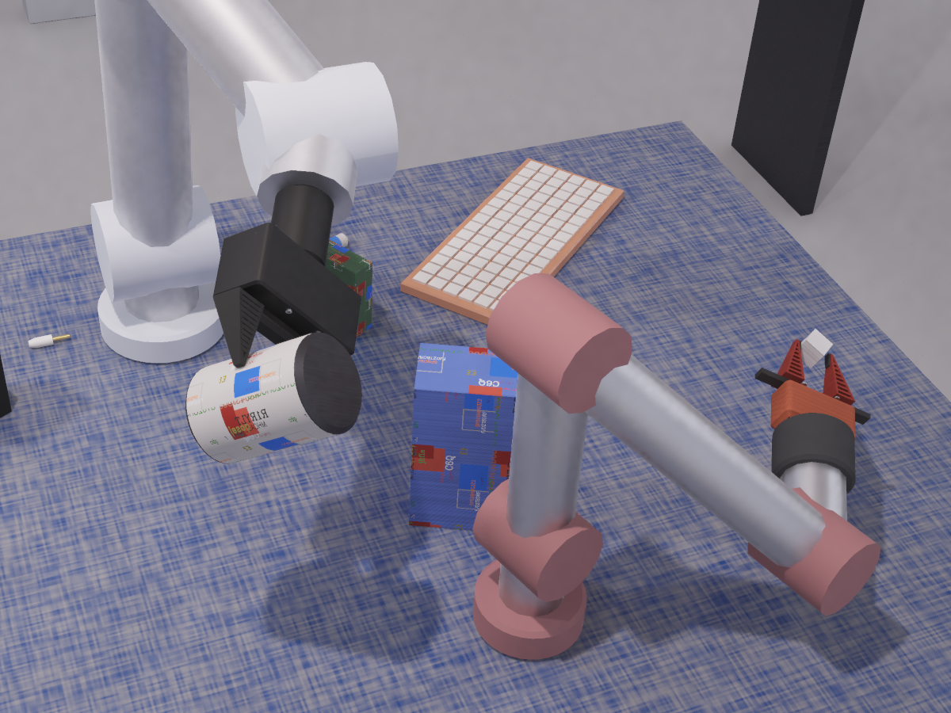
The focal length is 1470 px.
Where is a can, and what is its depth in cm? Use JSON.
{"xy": [274, 399], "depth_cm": 101.6}
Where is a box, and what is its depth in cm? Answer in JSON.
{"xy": [459, 433], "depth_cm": 125.9}
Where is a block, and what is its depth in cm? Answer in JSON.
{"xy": [814, 348], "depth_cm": 133.2}
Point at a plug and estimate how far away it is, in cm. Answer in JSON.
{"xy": [45, 341], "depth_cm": 149.2}
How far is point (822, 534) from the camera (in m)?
1.170
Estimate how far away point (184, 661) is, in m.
1.206
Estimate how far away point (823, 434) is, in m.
1.237
